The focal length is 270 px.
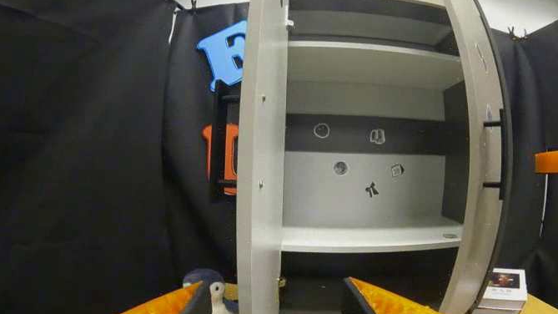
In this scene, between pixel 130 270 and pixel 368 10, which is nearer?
pixel 368 10

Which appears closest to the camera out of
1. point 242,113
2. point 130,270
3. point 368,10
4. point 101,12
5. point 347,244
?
point 242,113

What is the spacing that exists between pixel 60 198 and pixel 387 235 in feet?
2.775

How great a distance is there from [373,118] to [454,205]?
35.1 cm

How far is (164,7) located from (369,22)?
81.5cm

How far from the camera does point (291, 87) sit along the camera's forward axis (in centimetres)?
71.3

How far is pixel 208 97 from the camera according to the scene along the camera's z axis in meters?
1.016

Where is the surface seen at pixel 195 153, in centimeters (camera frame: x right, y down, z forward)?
(-32.2, -1.8, 99.4)

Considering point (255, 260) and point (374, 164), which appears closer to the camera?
point (255, 260)

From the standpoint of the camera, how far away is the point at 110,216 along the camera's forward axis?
27.89 inches

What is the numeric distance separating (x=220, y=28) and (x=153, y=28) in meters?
0.288

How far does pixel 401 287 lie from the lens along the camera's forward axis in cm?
56.0

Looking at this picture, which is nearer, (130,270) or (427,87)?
(427,87)

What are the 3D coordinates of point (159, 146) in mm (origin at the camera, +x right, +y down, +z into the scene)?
(-446, -47, 928)

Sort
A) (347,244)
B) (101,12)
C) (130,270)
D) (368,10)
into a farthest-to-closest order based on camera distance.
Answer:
1. (130,270)
2. (101,12)
3. (368,10)
4. (347,244)

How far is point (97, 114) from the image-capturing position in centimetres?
67.2

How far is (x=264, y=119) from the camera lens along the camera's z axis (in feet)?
0.879

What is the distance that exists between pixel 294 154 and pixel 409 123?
0.339 m

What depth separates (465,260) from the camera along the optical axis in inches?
10.93

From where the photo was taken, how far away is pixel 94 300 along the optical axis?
58.5 cm

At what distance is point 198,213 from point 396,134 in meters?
0.781

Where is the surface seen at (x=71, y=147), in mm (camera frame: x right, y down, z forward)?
(-592, -38, 593)

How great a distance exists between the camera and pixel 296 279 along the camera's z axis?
0.639 metres
